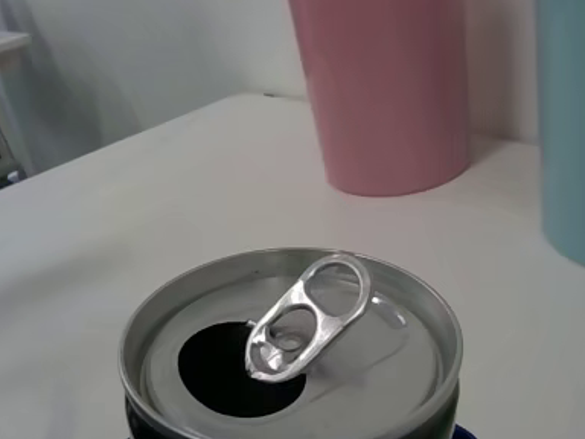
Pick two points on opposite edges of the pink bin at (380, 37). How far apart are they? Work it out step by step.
Actual size ≈ 14.1 cm
Edge pixels: (306, 76), (463, 45)
Apparent size = √((463 - 306)² + (76 - 45)²) = 160 px
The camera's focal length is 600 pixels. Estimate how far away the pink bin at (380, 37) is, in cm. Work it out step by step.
Distance = focal length × actual size / apparent size = 600 × 14.1 / 160 = 52.9 cm
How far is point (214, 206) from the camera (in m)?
0.623
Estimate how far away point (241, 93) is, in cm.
99.6
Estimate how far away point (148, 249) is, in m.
0.568
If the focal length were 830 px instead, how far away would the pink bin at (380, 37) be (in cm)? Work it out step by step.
Distance = focal length × actual size / apparent size = 830 × 14.1 / 160 = 73.1 cm
